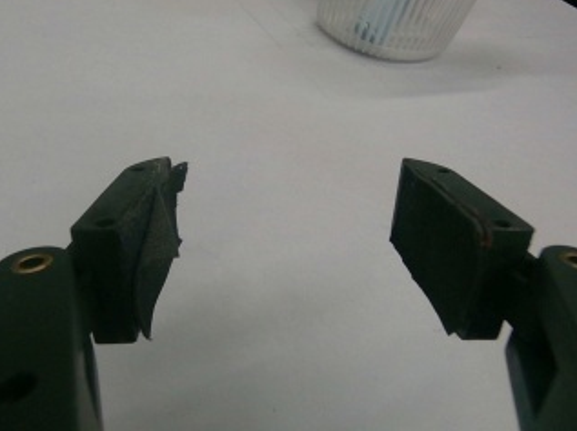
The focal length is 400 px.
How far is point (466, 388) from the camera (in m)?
0.149
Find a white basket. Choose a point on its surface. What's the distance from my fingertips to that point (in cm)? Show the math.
Where the fingertips would meet: at (283, 196), depth: about 10.8 cm
White basket: at (395, 26), depth: about 30.1 cm
Forward = object depth - fingertip depth = 30.1 - 10.8 = 19.3 cm
Right of the fingertips: about 9.4 cm
Down from the fingertips: about -13.8 cm
Straight-line distance = sqrt(forward^2 + right^2 + down^2) = sqrt(19.3^2 + 9.4^2 + (-13.8)^2) = 25.5 cm
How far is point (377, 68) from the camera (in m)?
0.316
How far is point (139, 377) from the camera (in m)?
0.129
